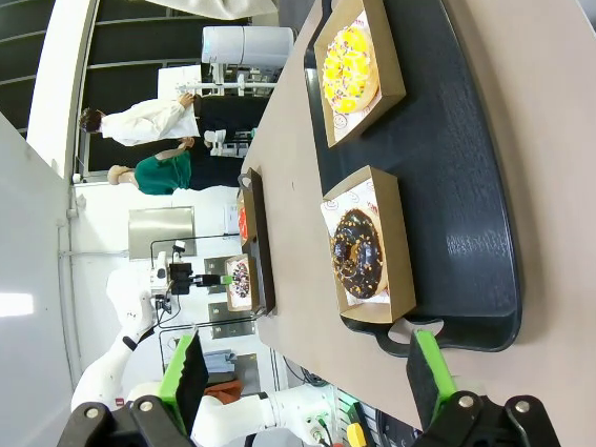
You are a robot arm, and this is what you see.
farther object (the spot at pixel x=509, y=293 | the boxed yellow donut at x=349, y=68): The boxed yellow donut at x=349, y=68
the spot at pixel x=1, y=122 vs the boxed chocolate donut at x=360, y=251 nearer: The boxed chocolate donut at x=360, y=251
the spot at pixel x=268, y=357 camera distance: 4.20 m
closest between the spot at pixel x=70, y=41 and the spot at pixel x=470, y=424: The spot at pixel x=470, y=424
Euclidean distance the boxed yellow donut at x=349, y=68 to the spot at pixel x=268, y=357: 4.21 m
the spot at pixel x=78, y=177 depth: 3.99 m
